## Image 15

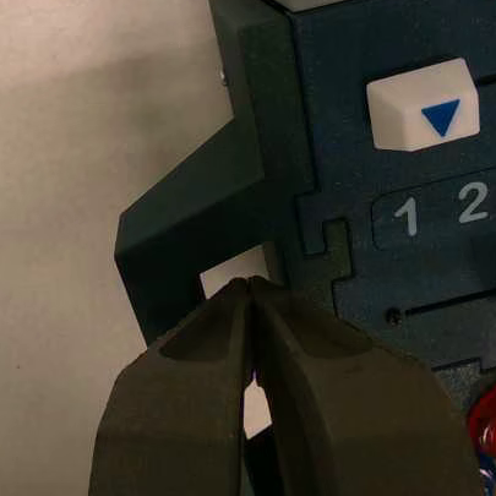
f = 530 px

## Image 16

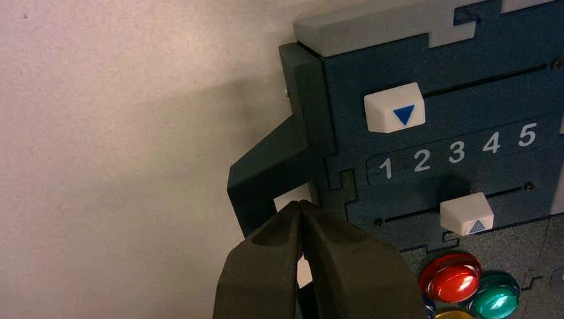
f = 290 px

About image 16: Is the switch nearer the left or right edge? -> right
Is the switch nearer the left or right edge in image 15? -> right
